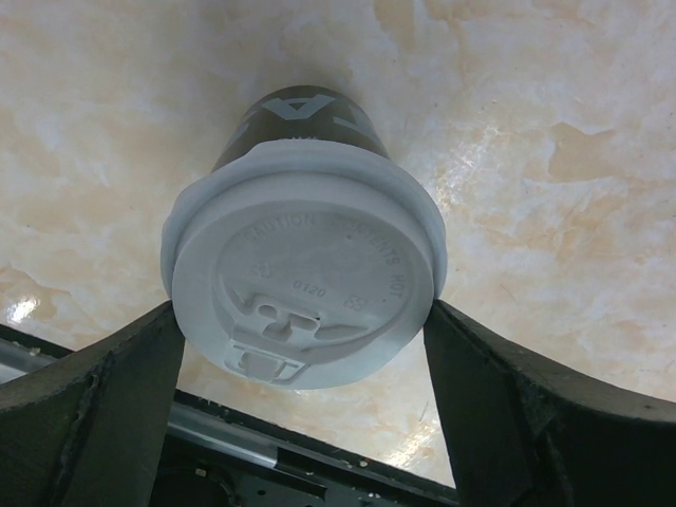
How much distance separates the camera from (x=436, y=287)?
0.444 ft

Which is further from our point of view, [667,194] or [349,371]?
[667,194]

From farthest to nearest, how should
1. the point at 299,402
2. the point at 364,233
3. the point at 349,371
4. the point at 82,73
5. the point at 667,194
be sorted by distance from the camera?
the point at 299,402 > the point at 667,194 > the point at 82,73 > the point at 349,371 > the point at 364,233

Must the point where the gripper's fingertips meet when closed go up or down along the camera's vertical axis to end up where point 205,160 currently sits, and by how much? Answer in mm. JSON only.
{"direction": "up", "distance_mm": 65}

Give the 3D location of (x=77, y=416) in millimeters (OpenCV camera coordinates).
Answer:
(-45, 29, 76)

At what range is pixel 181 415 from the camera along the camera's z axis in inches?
11.88

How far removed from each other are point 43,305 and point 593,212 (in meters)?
0.310

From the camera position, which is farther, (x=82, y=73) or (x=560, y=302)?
(x=560, y=302)

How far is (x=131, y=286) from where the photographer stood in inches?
9.90

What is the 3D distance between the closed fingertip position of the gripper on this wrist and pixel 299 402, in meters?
0.176

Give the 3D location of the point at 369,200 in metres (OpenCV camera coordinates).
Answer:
(0.008, -0.013, 0.115)

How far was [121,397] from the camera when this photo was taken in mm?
95

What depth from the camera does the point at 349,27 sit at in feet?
0.642

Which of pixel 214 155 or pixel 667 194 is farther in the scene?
pixel 667 194

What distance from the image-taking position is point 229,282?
0.406 feet

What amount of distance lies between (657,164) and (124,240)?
0.906 ft

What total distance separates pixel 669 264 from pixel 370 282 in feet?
0.748

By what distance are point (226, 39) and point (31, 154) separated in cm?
11.2

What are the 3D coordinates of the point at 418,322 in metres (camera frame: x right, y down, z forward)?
(0.023, 0.020, 0.135)

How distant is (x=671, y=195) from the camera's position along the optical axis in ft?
0.812

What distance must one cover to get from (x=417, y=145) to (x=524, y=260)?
9.4 cm

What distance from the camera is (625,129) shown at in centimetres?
22.8

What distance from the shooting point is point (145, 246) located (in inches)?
9.42

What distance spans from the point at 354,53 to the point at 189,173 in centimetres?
9.6

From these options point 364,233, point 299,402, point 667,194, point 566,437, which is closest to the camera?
point 566,437

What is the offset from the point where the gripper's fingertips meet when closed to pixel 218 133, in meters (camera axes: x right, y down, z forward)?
(-0.046, -0.076, 0.064)

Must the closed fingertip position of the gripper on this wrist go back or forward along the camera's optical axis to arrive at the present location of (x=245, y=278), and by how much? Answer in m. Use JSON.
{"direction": "back", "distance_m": 0.026}
